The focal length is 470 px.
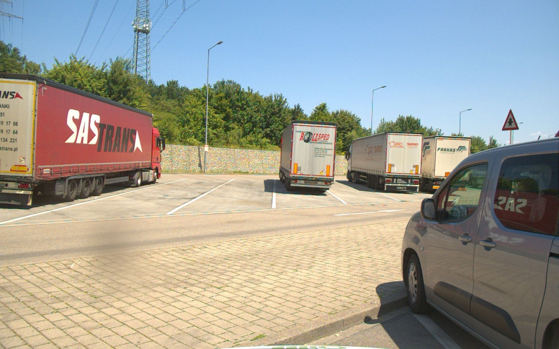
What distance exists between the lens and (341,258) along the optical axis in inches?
301

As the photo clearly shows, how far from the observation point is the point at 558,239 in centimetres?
288

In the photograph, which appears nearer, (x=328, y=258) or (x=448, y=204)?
(x=448, y=204)

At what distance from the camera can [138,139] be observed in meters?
25.3

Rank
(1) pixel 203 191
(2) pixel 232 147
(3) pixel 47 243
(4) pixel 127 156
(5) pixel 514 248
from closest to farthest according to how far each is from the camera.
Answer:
(5) pixel 514 248 → (3) pixel 47 243 → (4) pixel 127 156 → (1) pixel 203 191 → (2) pixel 232 147

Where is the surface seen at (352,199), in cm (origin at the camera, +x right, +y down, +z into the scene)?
(359, 141, 2473)

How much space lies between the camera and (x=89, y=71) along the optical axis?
44383mm

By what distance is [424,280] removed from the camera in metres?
5.12

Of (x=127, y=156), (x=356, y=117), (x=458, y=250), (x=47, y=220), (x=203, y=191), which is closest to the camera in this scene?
(x=458, y=250)

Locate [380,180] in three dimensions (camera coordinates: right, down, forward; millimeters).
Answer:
(6869, 602, 33649)

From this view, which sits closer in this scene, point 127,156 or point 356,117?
point 127,156

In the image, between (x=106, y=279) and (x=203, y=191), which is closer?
(x=106, y=279)

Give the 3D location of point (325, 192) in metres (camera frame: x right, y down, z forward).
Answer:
(2.58, 1.22, 29.65)

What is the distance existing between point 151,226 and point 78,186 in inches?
297

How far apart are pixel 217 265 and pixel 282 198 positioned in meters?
16.7

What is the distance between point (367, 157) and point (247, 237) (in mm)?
29775

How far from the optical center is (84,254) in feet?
26.0

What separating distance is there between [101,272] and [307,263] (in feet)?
9.58

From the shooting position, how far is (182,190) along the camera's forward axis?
1008 inches

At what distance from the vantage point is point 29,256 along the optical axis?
7.71 metres

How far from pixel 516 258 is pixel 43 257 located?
7012 millimetres

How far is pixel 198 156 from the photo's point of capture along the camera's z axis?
48282mm

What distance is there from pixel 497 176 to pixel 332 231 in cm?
702
